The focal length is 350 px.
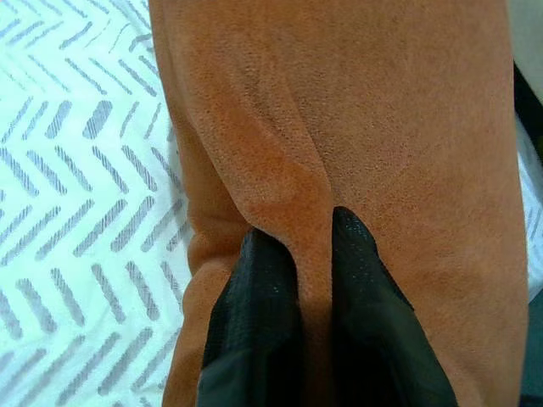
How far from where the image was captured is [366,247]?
6.9cm

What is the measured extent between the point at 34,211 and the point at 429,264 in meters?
0.173

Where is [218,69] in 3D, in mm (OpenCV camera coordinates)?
(-13, -32, 83)

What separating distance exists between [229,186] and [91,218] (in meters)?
0.122

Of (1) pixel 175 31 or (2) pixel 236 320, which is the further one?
(1) pixel 175 31

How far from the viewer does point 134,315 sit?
0.160m

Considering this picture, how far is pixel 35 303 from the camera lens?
0.494 feet

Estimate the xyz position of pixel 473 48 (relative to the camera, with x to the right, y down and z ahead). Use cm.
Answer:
(7.4, -5.7, 12.8)

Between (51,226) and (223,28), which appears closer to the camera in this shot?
(223,28)

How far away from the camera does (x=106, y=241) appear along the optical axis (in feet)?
0.550

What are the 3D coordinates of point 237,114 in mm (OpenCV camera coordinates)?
(-8, -20, 81)

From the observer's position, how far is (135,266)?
167mm

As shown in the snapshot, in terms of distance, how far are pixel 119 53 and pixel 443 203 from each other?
0.647 feet

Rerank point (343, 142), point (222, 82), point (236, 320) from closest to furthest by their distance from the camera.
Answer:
point (236, 320) < point (222, 82) < point (343, 142)

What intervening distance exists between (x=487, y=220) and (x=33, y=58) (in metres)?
0.240

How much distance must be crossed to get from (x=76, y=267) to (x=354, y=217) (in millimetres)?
139

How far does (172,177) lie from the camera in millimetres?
187

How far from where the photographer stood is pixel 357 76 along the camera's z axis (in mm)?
107

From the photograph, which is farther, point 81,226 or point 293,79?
point 81,226

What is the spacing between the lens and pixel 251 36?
0.089 m

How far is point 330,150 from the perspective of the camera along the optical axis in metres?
0.101

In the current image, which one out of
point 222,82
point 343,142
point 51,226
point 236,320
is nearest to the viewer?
point 236,320

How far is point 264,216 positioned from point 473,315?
0.088 meters
